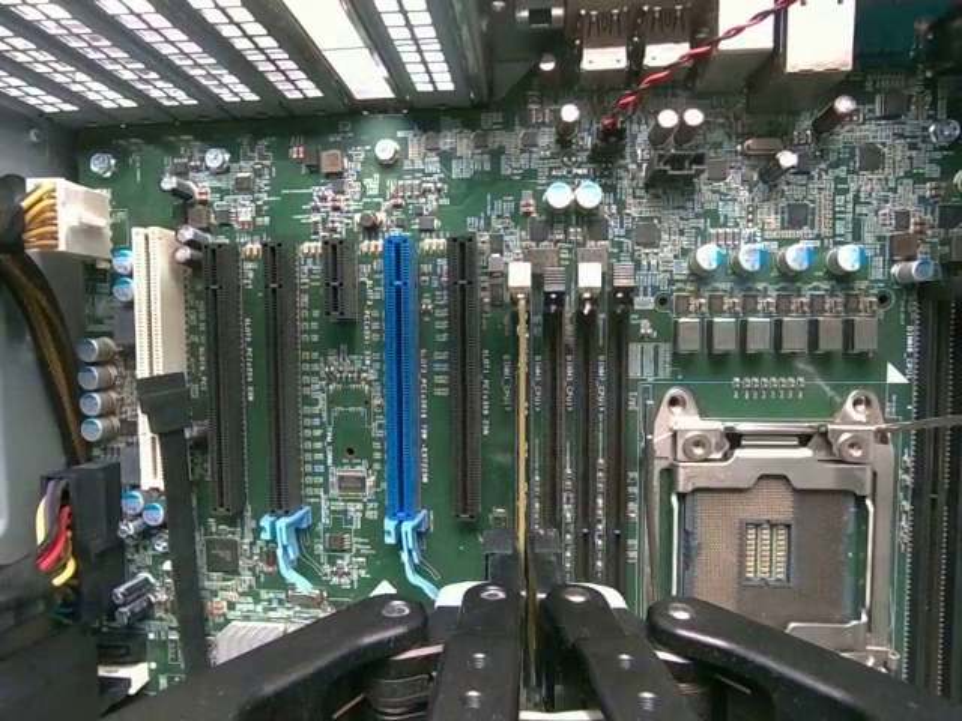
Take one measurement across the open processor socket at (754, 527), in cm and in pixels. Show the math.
True size ≈ 7.4 cm
Edges: (649, 526), (891, 530)
Apparent size = √((891 - 649)² + (530 - 526)²) = 242 px
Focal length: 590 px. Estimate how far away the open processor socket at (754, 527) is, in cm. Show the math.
Depth = focal length · true size / apparent size = 590 · 7.4 / 242 = 18.0 cm
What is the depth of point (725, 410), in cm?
18.7
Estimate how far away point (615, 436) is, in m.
0.189
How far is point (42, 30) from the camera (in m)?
0.142
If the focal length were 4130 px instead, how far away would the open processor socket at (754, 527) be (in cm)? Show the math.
Depth = focal length · true size / apparent size = 4130 · 7.4 / 242 = 126.3 cm
